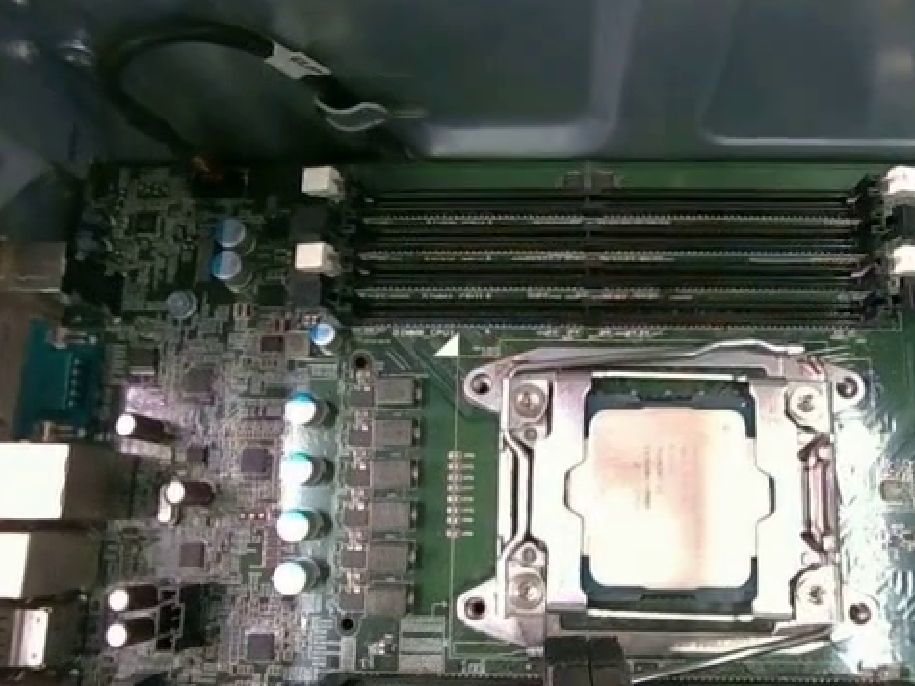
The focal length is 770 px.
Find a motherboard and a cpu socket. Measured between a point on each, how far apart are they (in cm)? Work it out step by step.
Motherboard: at (792, 426), depth ≈ 18.8 cm
Cpu socket: at (667, 474), depth ≈ 18.5 cm
Difference across the image ≈ 3.3 cm
Depth difference = 18.8 - 18.5 = 0.3 cm
Total distance = √(difference across the image² + depth difference²) = √(3.3² + 0.3²) = 3.3 cm
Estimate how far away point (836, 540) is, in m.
0.186
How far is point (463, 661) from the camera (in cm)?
18.6
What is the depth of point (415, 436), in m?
0.194
